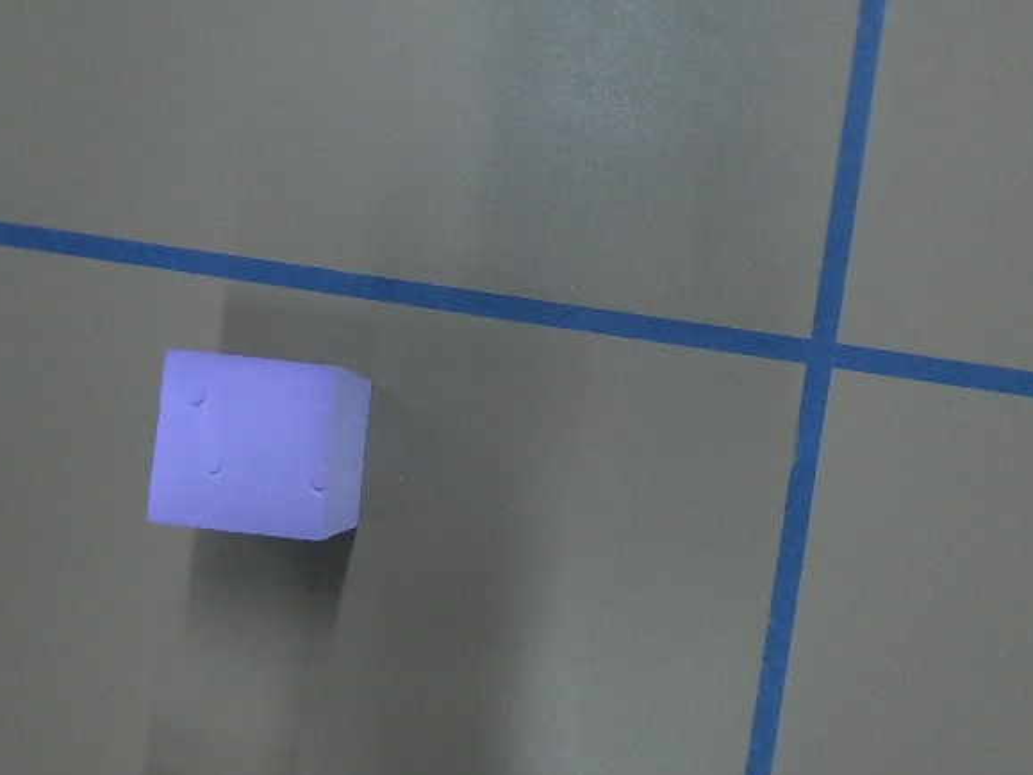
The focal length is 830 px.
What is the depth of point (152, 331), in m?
0.35
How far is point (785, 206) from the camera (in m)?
0.33
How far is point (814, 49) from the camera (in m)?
0.34
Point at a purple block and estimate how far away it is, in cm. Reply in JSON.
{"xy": [261, 438], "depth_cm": 28.3}
